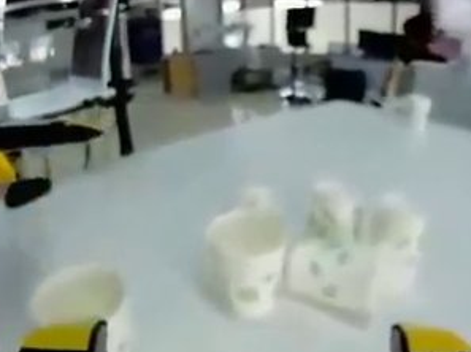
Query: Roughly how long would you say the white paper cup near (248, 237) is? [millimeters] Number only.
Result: 101
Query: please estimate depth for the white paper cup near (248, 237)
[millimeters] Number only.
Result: 293
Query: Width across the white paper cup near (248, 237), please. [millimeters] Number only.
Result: 61
